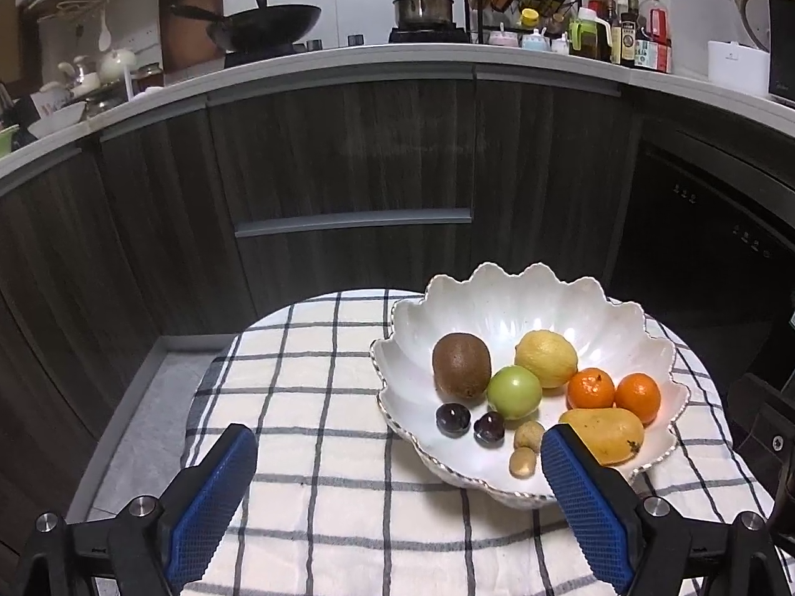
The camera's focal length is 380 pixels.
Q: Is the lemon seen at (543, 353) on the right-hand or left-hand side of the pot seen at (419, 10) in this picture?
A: right
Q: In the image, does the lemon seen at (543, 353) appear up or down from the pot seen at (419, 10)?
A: down
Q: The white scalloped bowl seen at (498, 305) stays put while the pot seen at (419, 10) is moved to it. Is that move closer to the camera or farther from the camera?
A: closer
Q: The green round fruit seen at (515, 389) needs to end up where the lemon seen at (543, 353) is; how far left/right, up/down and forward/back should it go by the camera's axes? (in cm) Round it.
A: right by 3 cm, up by 3 cm and forward by 2 cm
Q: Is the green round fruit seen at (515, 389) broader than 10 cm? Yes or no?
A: no
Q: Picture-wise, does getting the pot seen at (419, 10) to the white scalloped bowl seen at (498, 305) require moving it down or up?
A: down
